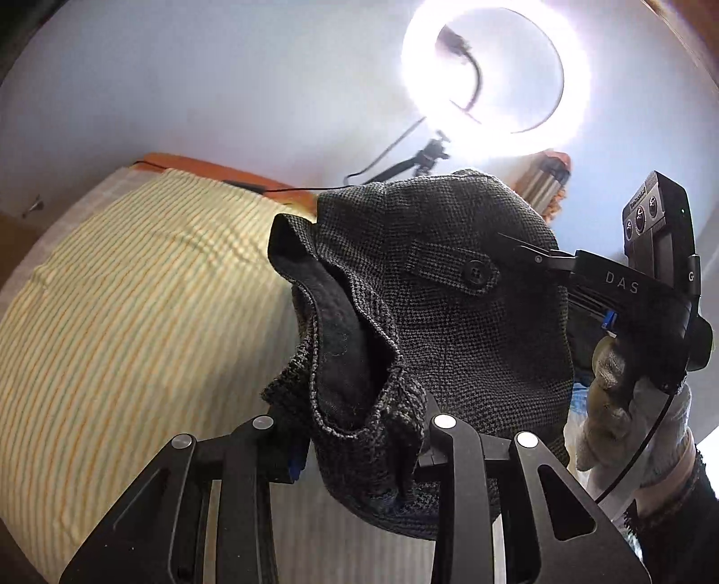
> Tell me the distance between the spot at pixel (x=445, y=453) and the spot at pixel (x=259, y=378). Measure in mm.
164 mm
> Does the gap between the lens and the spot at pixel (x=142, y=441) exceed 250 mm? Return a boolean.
false
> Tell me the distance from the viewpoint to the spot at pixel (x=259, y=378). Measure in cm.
19.8 cm
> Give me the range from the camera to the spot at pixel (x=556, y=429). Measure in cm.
12.5 cm
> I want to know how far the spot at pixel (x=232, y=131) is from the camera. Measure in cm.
36.4 cm
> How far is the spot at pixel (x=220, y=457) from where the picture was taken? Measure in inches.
2.6 in
